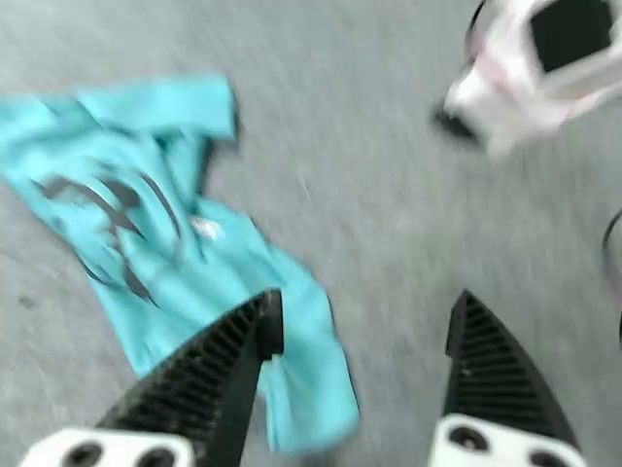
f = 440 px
Which is closer: the point at x=406, y=53, the point at x=101, y=357?
The point at x=101, y=357.
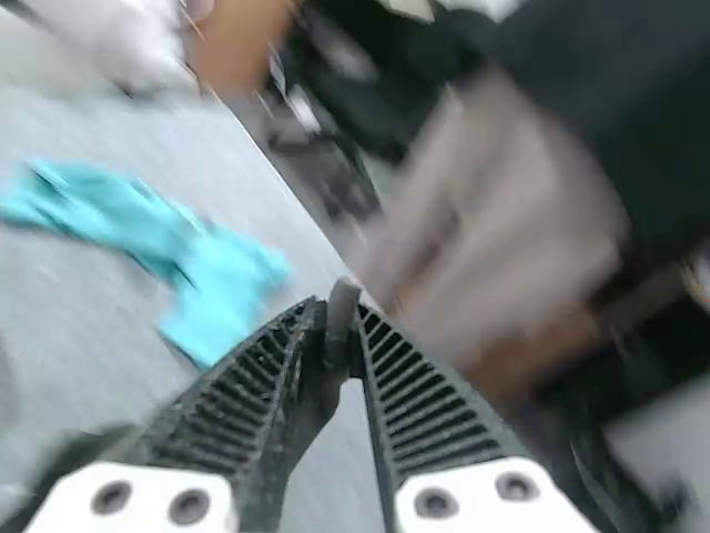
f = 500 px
Which is closer: the point at x=128, y=144, the point at x=158, y=100?
The point at x=128, y=144.
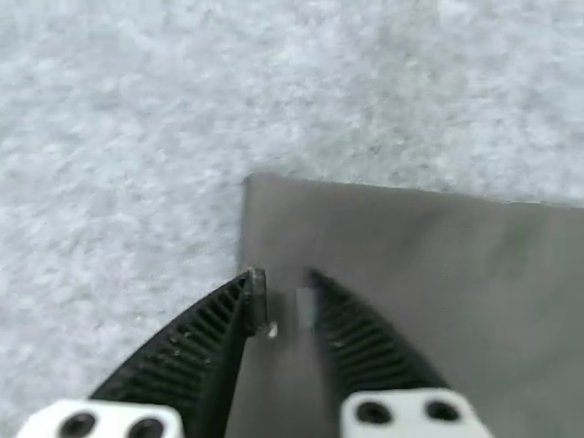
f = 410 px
Which is closer: the point at x=58, y=301, the point at x=566, y=257?
The point at x=58, y=301.
